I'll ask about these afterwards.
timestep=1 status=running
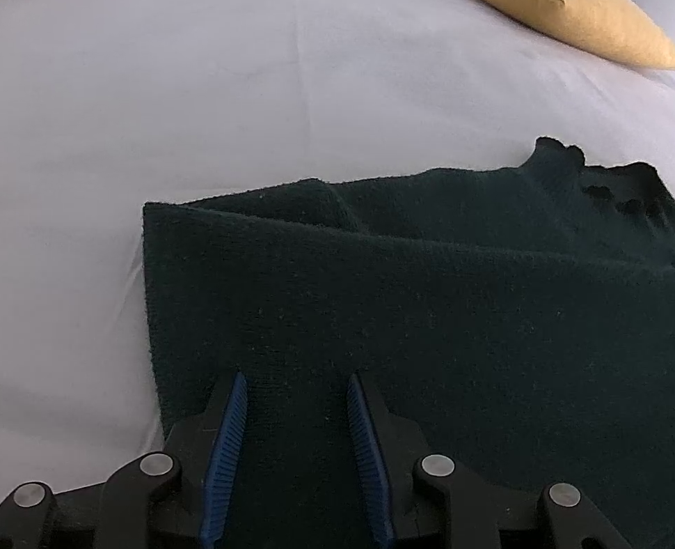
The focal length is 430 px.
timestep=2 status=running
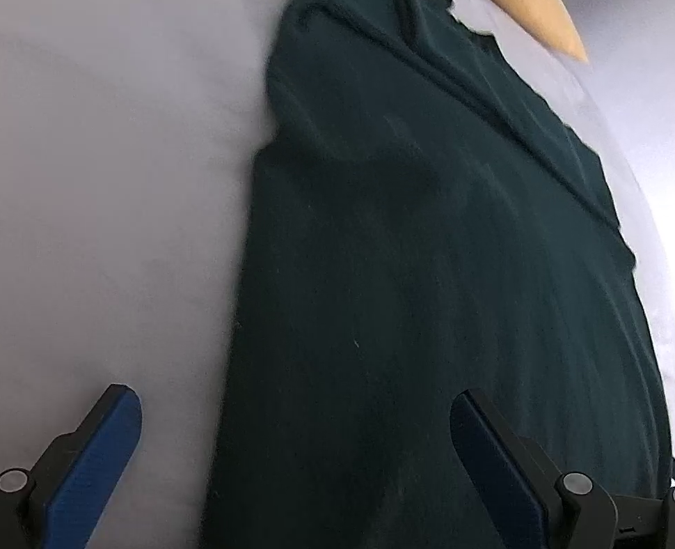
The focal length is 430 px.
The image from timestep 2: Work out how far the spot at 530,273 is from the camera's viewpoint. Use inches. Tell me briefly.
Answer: It's 11.8 inches away.
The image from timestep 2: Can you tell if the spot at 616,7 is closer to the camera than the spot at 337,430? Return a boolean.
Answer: false
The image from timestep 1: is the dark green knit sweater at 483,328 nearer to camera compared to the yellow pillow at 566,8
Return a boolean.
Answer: true
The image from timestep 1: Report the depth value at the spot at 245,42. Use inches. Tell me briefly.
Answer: Looks like 13.6 inches.
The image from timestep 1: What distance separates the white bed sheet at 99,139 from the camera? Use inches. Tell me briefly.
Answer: Approximately 8.7 inches.
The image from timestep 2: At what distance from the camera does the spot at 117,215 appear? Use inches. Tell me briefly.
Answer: 6.0 inches, roughly.
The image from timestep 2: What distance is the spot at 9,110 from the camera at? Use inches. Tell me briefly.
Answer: I'd estimate 5.3 inches.
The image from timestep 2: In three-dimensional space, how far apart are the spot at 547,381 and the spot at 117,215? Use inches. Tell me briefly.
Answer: Looks like 10.6 inches.
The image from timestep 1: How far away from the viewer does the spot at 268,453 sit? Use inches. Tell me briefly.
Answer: 4.7 inches.
